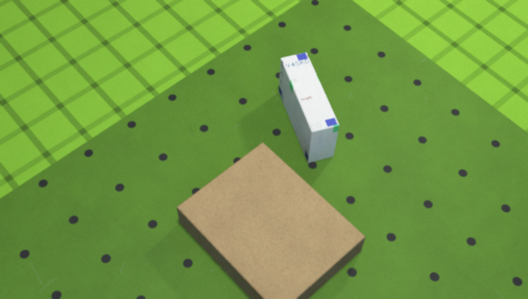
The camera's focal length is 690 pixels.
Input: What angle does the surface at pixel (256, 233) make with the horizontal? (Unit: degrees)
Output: 0
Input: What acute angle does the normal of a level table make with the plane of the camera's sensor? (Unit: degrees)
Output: 57
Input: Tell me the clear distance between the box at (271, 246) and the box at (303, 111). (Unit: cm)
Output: 2.8
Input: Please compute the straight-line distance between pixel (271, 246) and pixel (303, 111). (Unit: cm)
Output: 12.4
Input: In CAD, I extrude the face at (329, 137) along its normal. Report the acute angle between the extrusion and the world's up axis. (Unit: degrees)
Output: 90
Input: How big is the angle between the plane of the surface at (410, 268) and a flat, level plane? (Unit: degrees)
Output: 0
